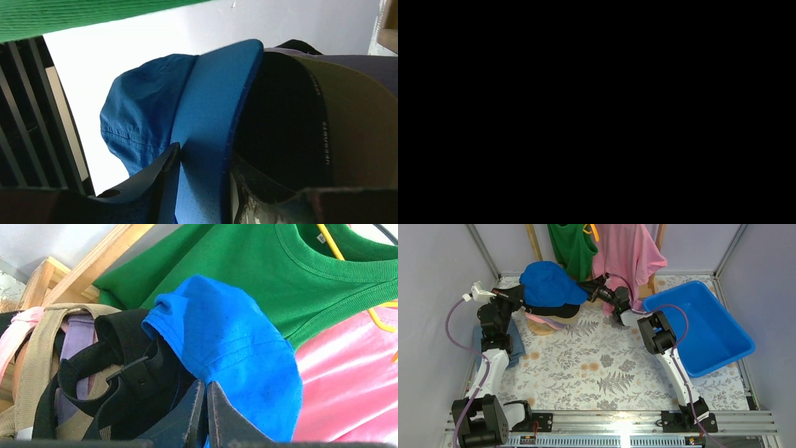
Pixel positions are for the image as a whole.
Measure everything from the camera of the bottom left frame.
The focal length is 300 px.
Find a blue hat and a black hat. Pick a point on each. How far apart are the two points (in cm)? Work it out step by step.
Blue hat: pixel (229, 342), depth ≈ 16.1 cm
Black hat: pixel (129, 381), depth ≈ 15.9 cm
Offset across the image ≈ 5.7 cm
Depth offset = 16.1 − 15.9 = 0.2 cm
Total distance = √(offset across the image² + depth offset²) = √(5.7² + 0.2²) = 5.7 cm
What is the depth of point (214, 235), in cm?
38.3
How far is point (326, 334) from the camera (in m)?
0.460
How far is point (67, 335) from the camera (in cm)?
18.9
